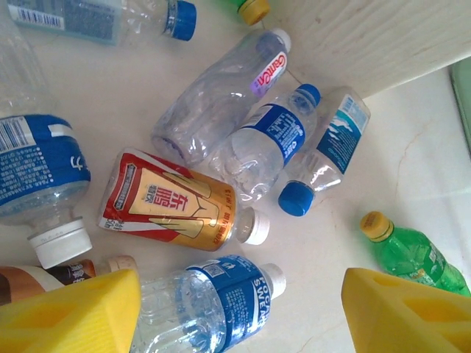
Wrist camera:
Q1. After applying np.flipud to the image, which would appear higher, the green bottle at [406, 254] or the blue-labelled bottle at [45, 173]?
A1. the green bottle

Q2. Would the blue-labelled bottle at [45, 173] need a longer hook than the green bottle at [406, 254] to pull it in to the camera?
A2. no

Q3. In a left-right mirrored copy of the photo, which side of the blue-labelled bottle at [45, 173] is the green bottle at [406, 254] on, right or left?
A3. left

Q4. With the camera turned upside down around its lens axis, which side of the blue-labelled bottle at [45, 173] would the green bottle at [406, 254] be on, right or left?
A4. left

